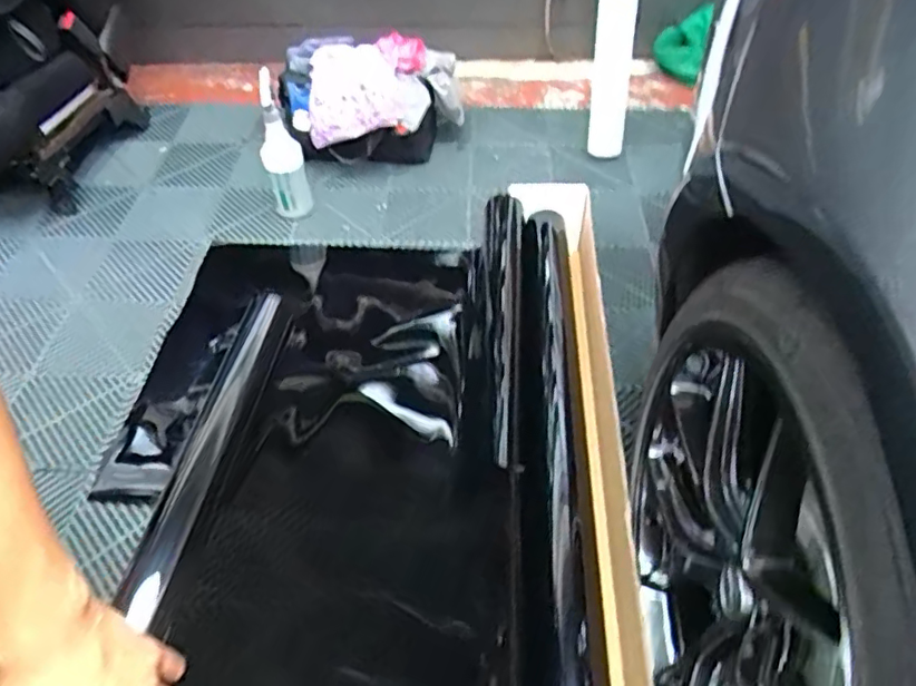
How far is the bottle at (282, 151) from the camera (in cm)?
144.7
